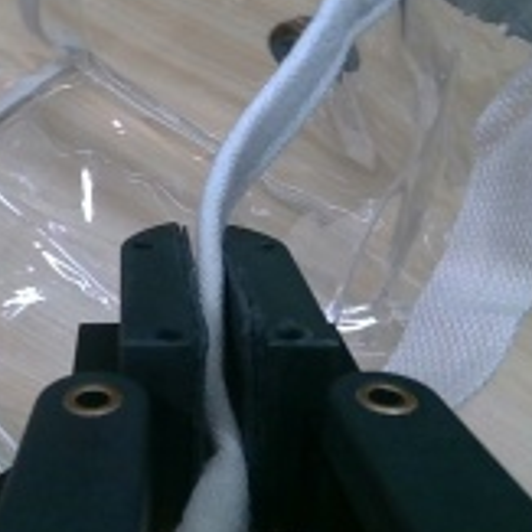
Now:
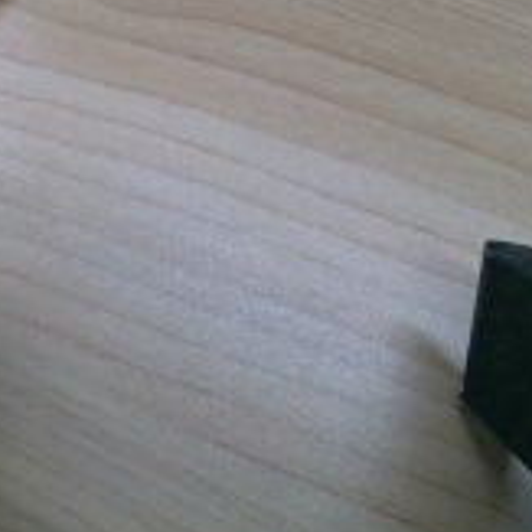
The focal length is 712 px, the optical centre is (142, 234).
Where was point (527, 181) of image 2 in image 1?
out of view
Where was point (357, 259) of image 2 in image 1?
out of view
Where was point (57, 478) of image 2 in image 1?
out of view
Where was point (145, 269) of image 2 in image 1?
out of view
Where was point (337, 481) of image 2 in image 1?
out of view
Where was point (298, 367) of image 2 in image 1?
out of view
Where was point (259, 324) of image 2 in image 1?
out of view
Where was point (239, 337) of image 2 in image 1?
out of view
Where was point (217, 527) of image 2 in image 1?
out of view
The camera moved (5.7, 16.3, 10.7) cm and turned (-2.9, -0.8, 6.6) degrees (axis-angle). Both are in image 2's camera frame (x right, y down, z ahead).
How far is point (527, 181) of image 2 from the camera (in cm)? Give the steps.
Same point in image 1: out of view, so can't triangulate
Depth ≈ 12.7 cm
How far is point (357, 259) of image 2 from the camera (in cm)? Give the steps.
Same point in image 1: out of view, so can't triangulate
Depth ≈ 12.0 cm
